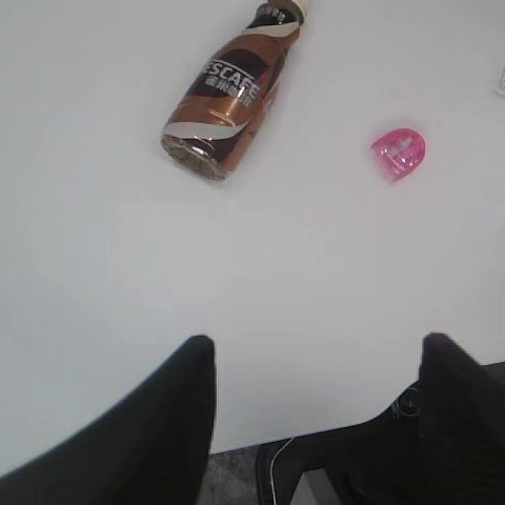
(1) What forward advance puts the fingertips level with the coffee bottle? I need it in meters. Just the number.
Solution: 0.273
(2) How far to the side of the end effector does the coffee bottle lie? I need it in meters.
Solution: 0.059 to the left
